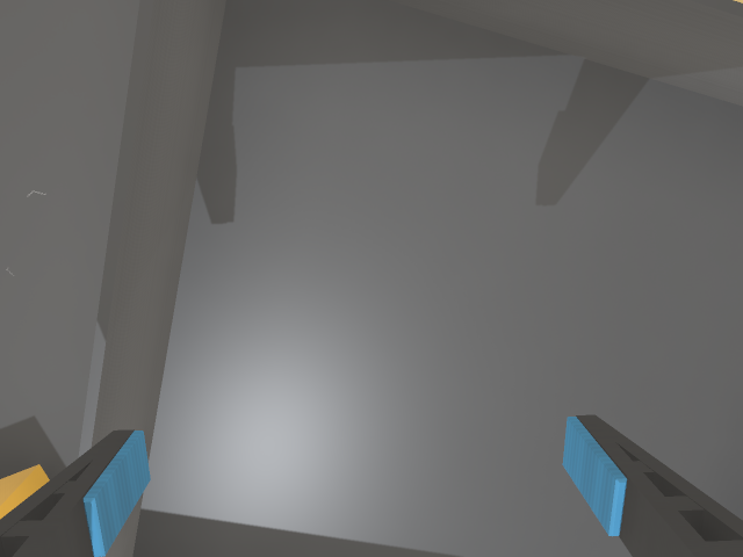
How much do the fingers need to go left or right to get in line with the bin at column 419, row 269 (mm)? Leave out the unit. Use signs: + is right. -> +23
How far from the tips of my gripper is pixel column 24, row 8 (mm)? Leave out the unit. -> 163
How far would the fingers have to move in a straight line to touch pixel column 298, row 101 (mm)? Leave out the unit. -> 110
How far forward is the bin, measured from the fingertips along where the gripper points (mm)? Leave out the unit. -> 74
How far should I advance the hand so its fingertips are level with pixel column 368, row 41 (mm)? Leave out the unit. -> 75
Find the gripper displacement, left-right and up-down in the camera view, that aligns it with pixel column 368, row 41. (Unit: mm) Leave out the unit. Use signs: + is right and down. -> +5, -98
